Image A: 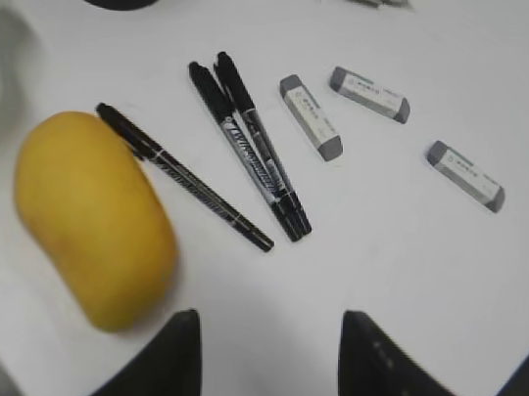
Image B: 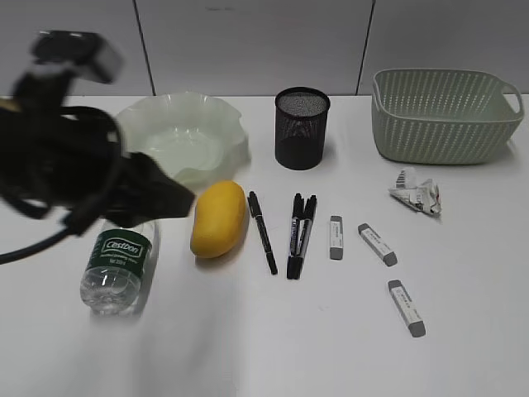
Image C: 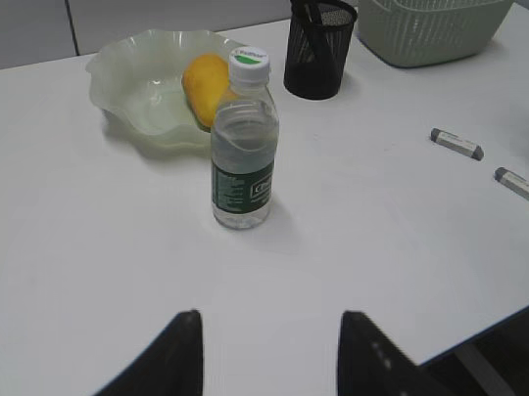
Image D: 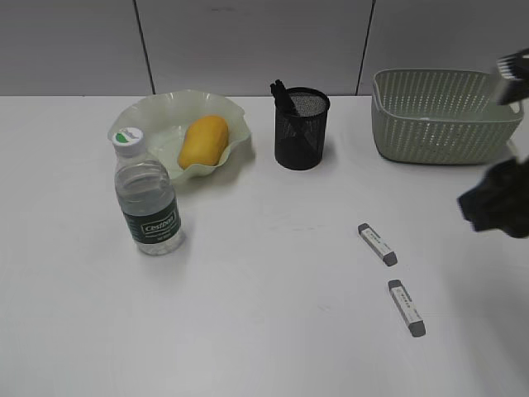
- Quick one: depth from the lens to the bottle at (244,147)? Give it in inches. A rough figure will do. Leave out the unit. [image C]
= 15
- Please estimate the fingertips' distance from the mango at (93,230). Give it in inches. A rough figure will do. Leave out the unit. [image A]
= 5
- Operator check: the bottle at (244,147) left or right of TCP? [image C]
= left
